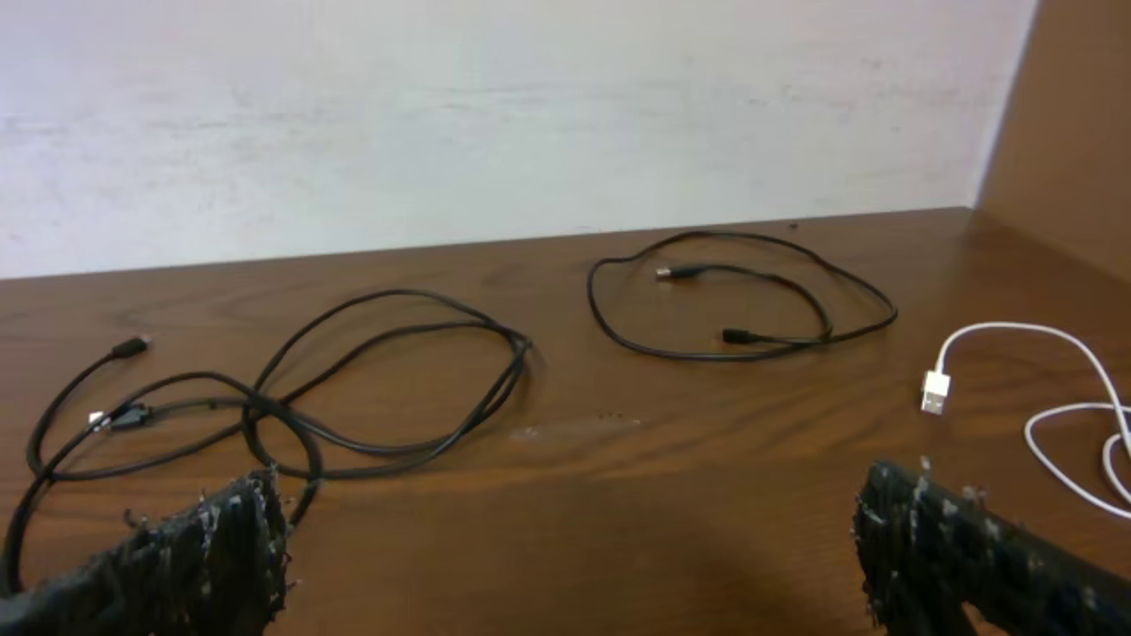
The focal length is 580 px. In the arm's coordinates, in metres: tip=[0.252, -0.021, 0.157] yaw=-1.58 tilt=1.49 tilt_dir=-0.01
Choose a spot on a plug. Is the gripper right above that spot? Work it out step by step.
Plug: pixel (937, 382)
Spot straight below the gripper: below the image
Gap right in the image ≈ 0.231 m
Gap up in the image ≈ 0.231 m
Image right, in the arm's axes = (cos(yaw), sin(yaw)) = (cos(-1.58), sin(-1.58)) = (-0.009, -1.000)
Image up, in the arm's axes = (-sin(yaw), cos(yaw)) = (1.000, -0.009)
Move = gap right × image right + gap up × image up = 0.231 × (-0.009, -1.000) + 0.231 × (1.000, -0.009) = (0.229, -0.233) m
New position = tip + move = (0.252, -0.021) + (0.229, -0.233) = (0.481, -0.254) m
Distance to move = √(0.229² + (-0.233)²) = 0.327 m
Lined up (within 0.02 m)? 0.327 ≥ 0.02, so no
